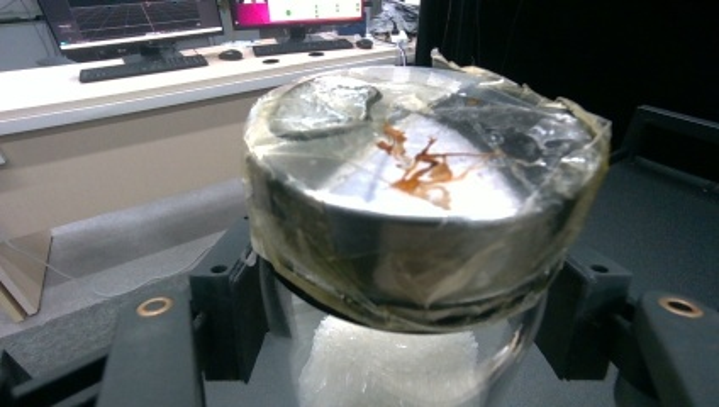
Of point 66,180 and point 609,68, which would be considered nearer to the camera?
point 609,68

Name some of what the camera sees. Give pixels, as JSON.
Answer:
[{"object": "glossy metal lid", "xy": [424, 182]}]

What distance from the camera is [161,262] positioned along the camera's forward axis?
5.377 ft

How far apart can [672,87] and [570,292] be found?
0.923m

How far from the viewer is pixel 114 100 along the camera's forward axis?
119.1 centimetres

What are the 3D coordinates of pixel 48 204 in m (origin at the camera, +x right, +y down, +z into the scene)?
(-1.053, 0.000, 1.235)

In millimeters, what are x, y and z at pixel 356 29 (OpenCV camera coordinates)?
(-14, -892, 1877)

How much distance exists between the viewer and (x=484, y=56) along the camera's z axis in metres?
1.008

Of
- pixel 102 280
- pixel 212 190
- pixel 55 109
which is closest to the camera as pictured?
pixel 55 109

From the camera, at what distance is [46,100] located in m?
1.161

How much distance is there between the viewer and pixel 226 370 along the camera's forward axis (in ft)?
0.259

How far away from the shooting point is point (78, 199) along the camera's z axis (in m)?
1.276

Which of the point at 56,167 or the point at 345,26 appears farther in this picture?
the point at 345,26

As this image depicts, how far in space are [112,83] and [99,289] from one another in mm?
829

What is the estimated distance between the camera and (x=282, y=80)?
1449mm

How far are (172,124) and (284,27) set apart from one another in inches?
29.47

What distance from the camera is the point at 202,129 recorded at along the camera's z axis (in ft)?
4.566

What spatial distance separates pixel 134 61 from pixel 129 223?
804 millimetres
